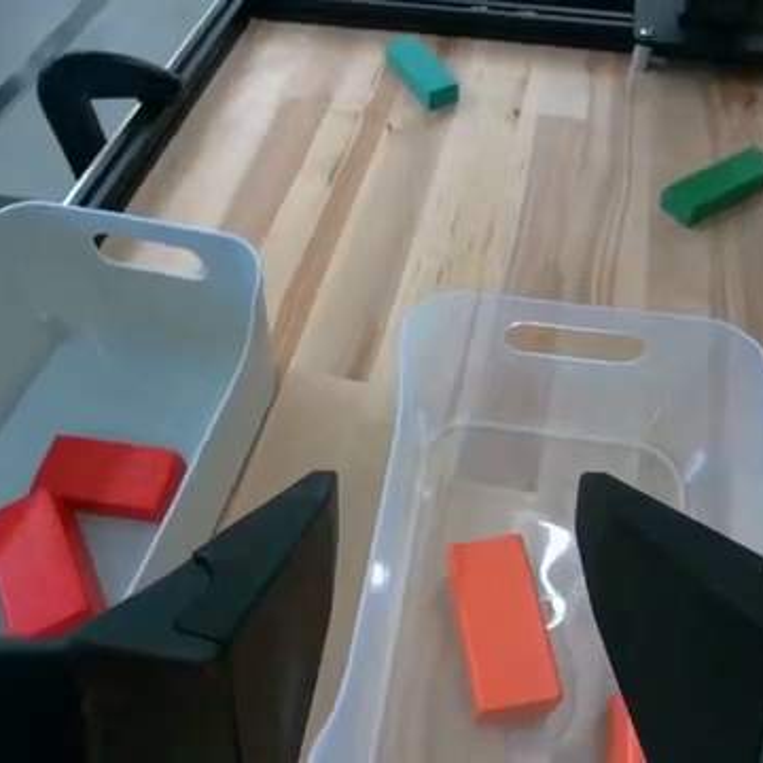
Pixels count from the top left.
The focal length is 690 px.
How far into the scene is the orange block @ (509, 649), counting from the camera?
About 24.2 centimetres.

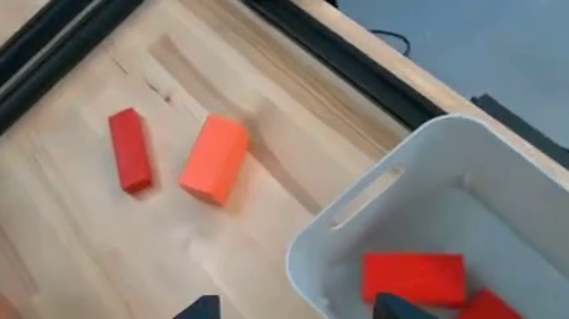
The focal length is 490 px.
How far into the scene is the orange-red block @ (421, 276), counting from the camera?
About 29.6 centimetres.

